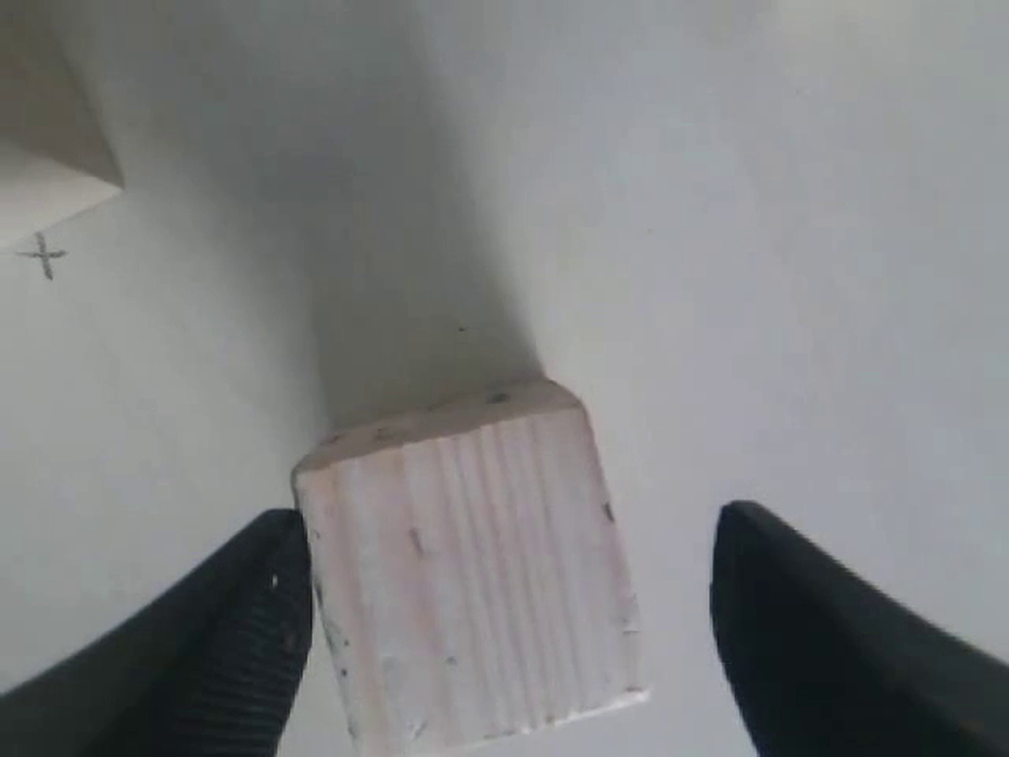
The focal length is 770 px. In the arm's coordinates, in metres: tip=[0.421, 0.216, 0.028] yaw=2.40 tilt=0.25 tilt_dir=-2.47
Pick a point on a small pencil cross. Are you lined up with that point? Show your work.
Small pencil cross: pixel (46, 254)
Spot straight below the gripper: (511, 561)
Offset right in the image ~ -0.094 m
Offset up in the image ~ 0.045 m
Image right, in the arm's axes = (cos(yaw), sin(yaw)) = (cos(2.40), sin(2.40)) = (-0.737, 0.675)
Image up, in the arm's axes = (-sin(yaw), cos(yaw)) = (-0.675, -0.737)
Move = offset right * image right + offset up * image up = -0.094 * (-0.737, 0.675) + 0.045 * (-0.675, -0.737) = (0.039, -0.097) m
Goal = tip + move = (0.421, 0.216) + (0.039, -0.097) = (0.460, 0.119) m
Distance to move = sqrt(0.039**2 + (-0.097)**2) = 0.105 m
Lined up (within 0.02 m)? 0.105 >= 0.02, so no
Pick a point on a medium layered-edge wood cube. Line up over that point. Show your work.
Medium layered-edge wood cube: pixel (472, 571)
Spot straight below the gripper: (511, 561)
Offset right in the image ~ -0.006 m
Offset up in the image ~ -0.001 m
Image right, in the arm's axes = (cos(yaw), sin(yaw)) = (cos(2.40), sin(2.40)) = (-0.737, 0.675)
Image up, in the arm's axes = (-sin(yaw), cos(yaw)) = (-0.675, -0.737)
Move = offset right * image right + offset up * image up = -0.006 * (-0.737, 0.675) + (-0.001) * (-0.675, -0.737) = (0.005, -0.003) m
Goal = tip + move = (0.421, 0.216) + (0.005, -0.003) = (0.426, 0.213) m
Distance to move = sqrt(0.005**2 + (-0.003)**2) = 0.006 m
Lined up already (within 0.02 m)? 0.006 < 0.02, so yes
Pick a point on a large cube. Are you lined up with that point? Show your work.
Large cube: pixel (49, 160)
Spot straight below the gripper: (511, 561)
Offset right in the image ~ -0.077 m
Offset up in the image ~ 0.062 m
Image right, in the arm's axes = (cos(yaw), sin(yaw)) = (cos(2.40), sin(2.40)) = (-0.737, 0.675)
Image up, in the arm's axes = (-sin(yaw), cos(yaw)) = (-0.675, -0.737)
Move = offset right * image right + offset up * image up = -0.077 * (-0.737, 0.675) + 0.062 * (-0.675, -0.737) = (0.015, -0.098) m
Goal = tip + move = (0.421, 0.216) + (0.015, -0.098) = (0.436, 0.118) m
Distance to move = sqrt(0.015**2 + (-0.098)**2) = 0.099 m
Lined up (within 0.02 m)? 0.099 >= 0.02, so no
